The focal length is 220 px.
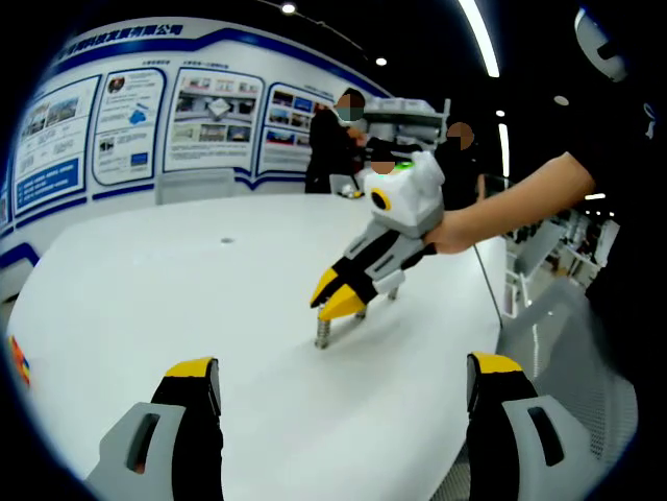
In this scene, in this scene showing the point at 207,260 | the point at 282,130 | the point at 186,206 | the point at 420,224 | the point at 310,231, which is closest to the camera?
the point at 420,224

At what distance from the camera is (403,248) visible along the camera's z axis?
220 millimetres

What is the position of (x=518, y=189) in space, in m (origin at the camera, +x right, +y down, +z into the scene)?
(0.226, -0.083, 0.201)

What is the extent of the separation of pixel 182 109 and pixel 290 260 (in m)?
2.02

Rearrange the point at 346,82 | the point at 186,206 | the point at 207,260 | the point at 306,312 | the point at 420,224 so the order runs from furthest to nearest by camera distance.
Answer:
the point at 346,82
the point at 186,206
the point at 207,260
the point at 306,312
the point at 420,224

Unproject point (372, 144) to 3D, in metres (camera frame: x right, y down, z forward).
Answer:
(0.435, -1.435, 2.583)

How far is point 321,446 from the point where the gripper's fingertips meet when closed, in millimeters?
114

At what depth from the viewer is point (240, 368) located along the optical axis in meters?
0.20

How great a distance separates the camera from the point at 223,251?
1.486 ft

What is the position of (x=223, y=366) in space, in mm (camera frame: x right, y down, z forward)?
(-128, 123, 199)

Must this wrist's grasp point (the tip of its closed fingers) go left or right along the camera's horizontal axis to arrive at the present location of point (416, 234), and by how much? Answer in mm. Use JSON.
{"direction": "right", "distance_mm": 74}

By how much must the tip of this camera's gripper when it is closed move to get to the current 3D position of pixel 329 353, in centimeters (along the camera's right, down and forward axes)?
(-1.5, 6.1, 13.7)

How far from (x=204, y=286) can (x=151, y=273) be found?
0.435 feet

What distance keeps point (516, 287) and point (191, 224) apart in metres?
1.23

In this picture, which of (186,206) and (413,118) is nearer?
(186,206)

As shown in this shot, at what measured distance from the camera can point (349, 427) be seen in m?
0.16

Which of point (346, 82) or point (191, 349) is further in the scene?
point (346, 82)

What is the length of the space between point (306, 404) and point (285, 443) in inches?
1.96

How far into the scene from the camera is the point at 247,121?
5.899ft

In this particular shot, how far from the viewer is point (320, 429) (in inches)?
6.22

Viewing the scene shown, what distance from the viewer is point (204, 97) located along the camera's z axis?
4.469 feet

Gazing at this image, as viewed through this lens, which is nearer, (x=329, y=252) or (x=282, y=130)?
(x=329, y=252)

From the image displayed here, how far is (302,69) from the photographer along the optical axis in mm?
1884

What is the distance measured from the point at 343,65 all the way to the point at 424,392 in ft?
11.21

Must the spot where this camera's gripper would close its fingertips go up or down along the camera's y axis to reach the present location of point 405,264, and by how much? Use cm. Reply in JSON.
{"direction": "up", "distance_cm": 5.0}

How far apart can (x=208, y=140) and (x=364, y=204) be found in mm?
1599

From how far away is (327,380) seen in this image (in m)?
0.21
